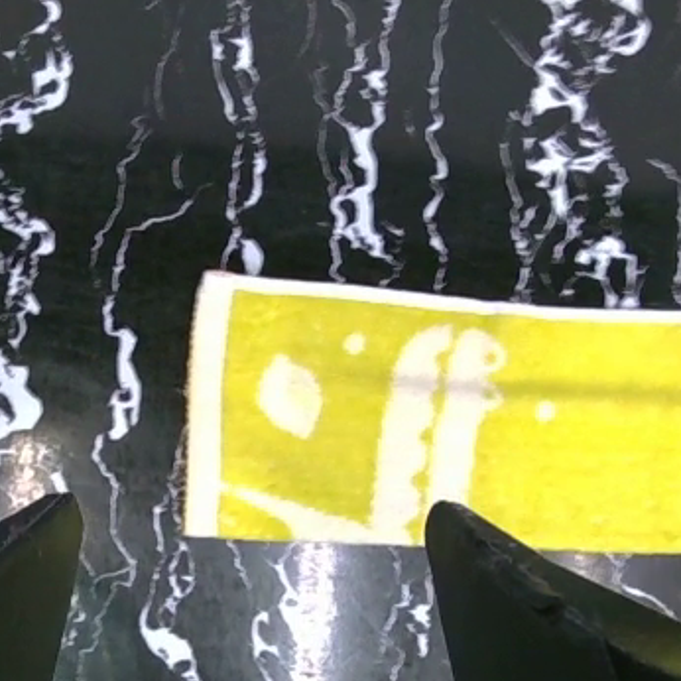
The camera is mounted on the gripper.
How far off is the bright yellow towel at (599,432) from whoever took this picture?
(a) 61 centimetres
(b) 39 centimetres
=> (b)
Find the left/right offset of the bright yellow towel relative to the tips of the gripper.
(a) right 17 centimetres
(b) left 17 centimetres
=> (a)
